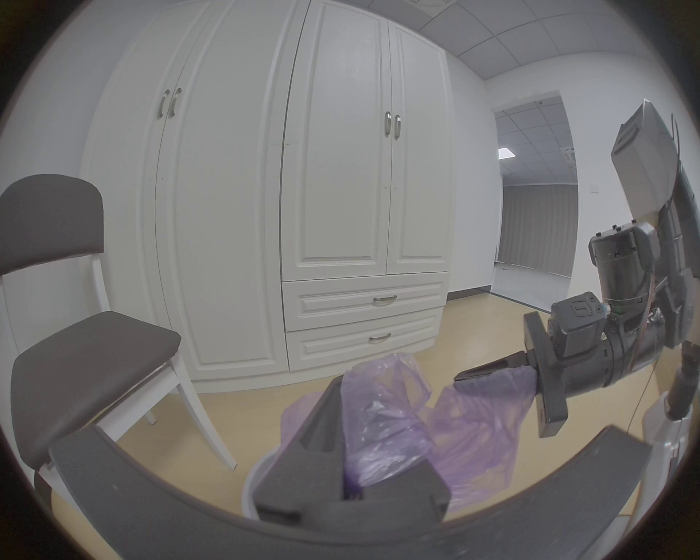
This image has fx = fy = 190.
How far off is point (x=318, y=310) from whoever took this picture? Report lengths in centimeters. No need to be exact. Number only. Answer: 67
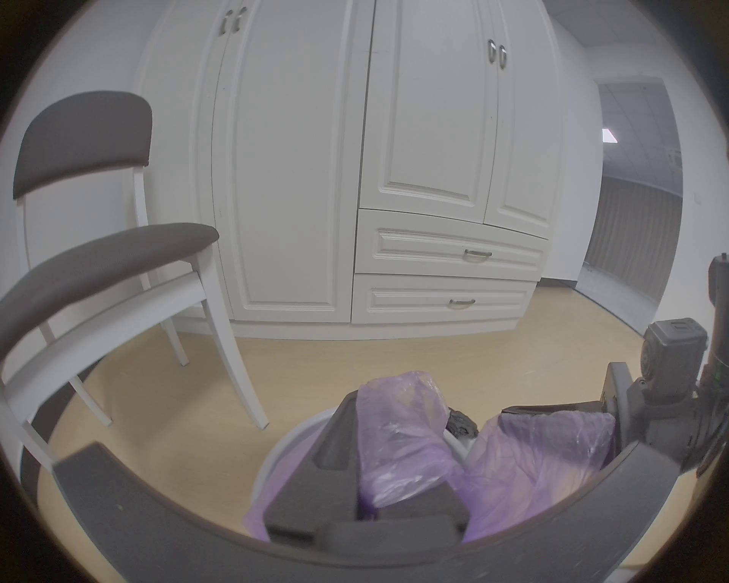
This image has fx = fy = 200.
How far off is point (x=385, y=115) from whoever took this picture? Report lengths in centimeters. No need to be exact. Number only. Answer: 39
